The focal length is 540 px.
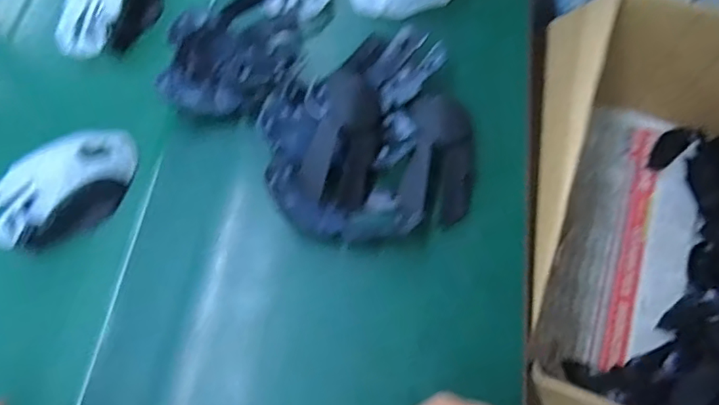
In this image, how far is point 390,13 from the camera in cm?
50.1

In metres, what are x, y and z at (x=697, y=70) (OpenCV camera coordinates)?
(0.388, -0.150, 0.593)

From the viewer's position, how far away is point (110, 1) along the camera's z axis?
0.51m

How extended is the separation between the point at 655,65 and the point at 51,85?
79.6 centimetres

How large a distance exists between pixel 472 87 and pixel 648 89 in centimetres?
32.4

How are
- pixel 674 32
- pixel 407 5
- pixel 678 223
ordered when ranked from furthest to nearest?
pixel 678 223 → pixel 674 32 → pixel 407 5

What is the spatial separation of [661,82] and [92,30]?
2.043 feet

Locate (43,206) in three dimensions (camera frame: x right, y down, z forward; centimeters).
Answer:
(-23.4, 0.2, 42.0)

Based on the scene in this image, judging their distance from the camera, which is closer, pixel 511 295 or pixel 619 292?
pixel 511 295

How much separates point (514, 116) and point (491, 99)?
0.95 inches

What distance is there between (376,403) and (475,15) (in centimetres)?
34.9

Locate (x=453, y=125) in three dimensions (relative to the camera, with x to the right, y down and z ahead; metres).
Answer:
(0.076, -0.062, 0.429)

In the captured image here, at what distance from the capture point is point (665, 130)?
0.66 m

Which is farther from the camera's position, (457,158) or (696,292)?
(696,292)

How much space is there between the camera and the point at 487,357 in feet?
1.27

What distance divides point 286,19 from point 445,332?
0.993 feet

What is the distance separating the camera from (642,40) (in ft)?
1.99

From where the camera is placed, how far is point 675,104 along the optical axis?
0.66 meters

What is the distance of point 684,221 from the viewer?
0.63 metres

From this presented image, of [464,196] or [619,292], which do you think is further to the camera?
[619,292]

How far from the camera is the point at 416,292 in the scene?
1.328ft

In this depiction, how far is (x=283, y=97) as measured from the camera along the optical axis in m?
0.42

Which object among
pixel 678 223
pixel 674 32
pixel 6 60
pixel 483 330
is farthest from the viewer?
pixel 6 60
